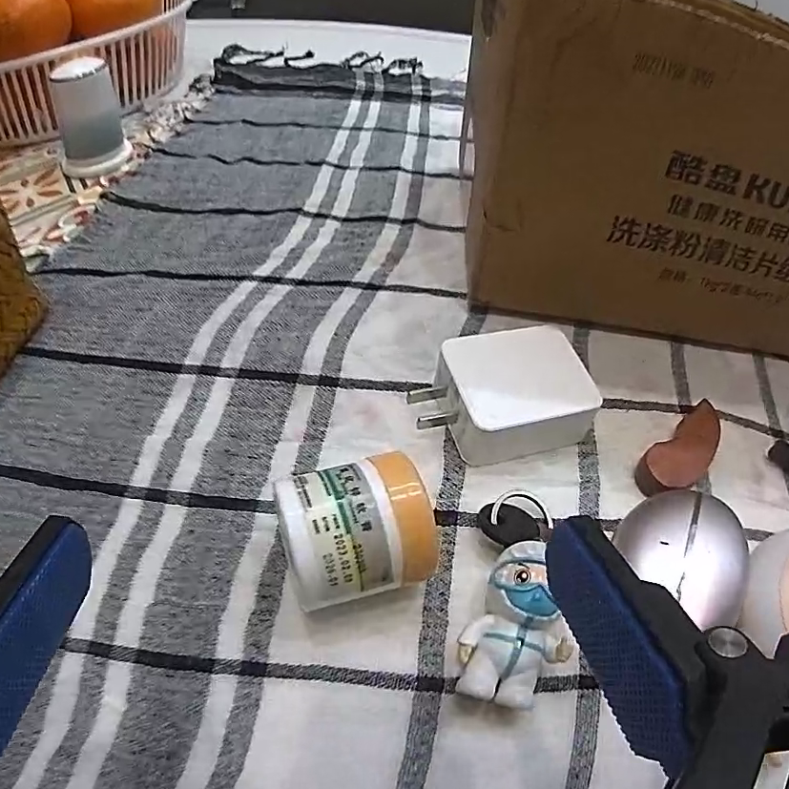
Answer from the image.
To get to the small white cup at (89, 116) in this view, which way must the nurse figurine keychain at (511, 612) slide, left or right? left
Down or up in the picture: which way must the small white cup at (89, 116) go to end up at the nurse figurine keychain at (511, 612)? down
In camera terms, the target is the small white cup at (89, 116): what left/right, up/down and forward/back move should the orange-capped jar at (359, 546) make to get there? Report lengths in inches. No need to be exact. 6 to the left, 8 up, 7 forward
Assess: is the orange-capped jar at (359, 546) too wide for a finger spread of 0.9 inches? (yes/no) Yes
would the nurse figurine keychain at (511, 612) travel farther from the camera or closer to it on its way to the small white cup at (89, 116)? farther
